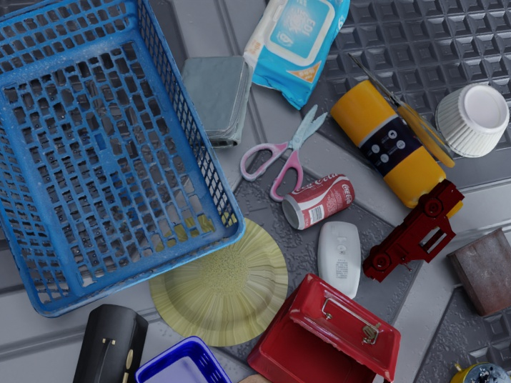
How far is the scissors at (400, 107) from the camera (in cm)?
97.7
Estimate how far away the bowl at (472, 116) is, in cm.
103.5
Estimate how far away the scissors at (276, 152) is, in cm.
95.1
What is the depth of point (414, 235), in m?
0.880
